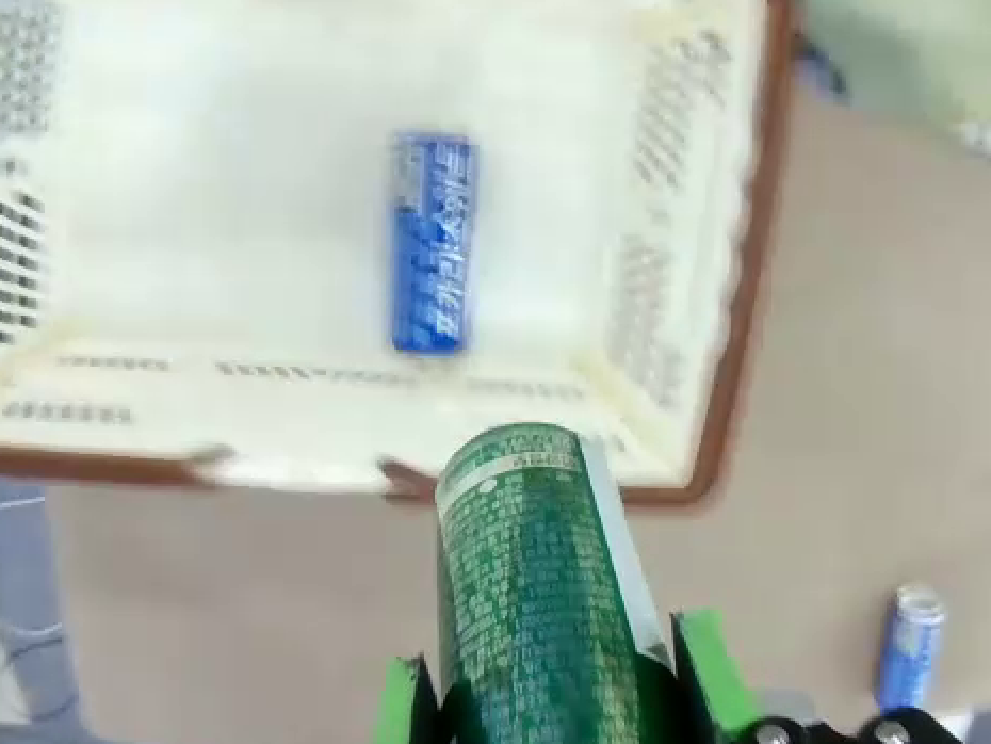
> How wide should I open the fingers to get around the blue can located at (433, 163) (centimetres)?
4.5 centimetres
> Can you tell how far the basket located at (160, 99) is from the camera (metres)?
0.418 metres
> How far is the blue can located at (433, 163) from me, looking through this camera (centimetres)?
41.9 centimetres
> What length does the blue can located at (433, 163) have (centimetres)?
13.2 centimetres
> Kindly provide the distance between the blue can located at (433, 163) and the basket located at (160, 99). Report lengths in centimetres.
18.5 centimetres
